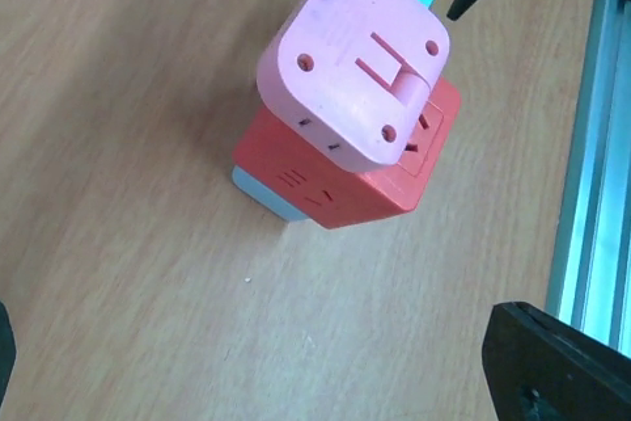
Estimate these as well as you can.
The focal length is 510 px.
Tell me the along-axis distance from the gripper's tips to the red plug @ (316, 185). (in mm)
102 mm.
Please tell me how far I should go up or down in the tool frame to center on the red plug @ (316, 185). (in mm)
Down by 28 mm.
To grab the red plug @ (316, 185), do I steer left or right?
Right.
